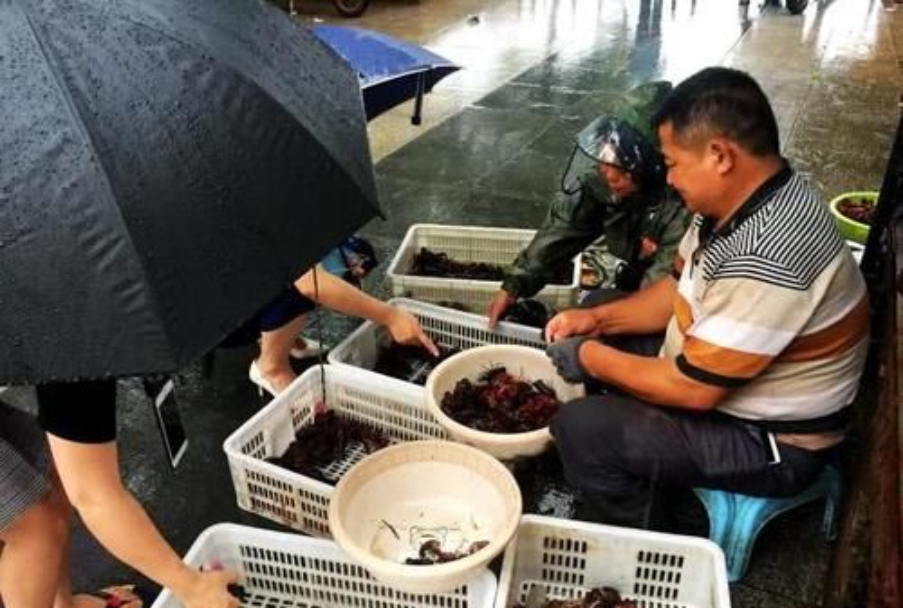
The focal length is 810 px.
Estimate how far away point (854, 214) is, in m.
4.262
